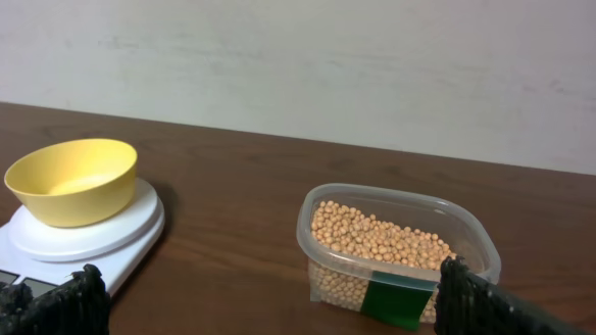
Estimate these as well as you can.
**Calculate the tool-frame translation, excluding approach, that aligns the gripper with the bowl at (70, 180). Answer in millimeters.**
left by 223 mm / down by 82 mm

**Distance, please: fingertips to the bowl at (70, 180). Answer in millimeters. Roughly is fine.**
about 358 mm

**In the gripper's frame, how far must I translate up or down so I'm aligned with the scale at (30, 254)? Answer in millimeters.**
down by 115 mm

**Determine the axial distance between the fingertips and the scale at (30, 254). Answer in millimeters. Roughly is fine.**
about 173 mm

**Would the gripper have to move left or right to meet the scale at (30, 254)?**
left

